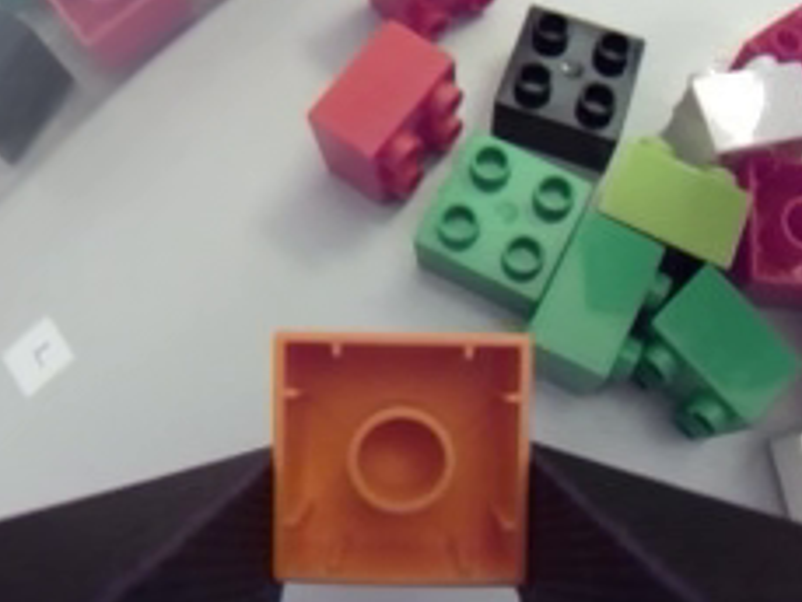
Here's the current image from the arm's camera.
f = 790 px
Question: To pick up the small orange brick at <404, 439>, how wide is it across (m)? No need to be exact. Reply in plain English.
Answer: Close to 0.03 m.

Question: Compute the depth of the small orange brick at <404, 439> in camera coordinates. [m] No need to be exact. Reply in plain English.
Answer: That's 0.10 m.

